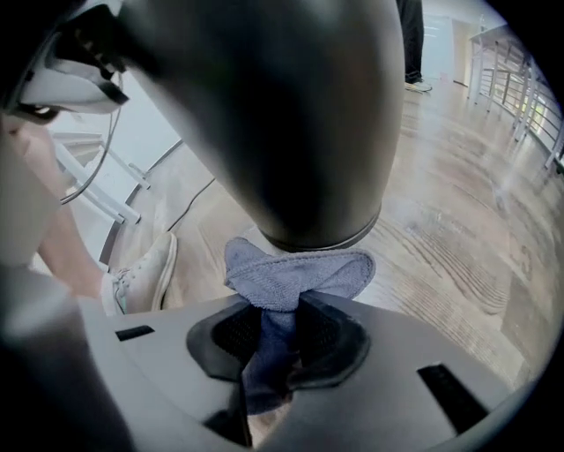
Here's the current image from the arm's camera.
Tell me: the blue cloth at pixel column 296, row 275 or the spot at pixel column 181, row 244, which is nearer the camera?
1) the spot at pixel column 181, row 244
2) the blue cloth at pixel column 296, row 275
2
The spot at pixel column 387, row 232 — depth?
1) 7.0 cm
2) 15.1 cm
2
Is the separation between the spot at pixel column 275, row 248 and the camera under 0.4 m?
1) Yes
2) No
1
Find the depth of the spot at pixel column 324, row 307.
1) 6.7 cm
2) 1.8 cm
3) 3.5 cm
1
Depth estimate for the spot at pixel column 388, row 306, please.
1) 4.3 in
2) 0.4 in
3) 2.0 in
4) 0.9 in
1
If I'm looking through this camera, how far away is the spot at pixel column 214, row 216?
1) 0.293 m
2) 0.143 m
1
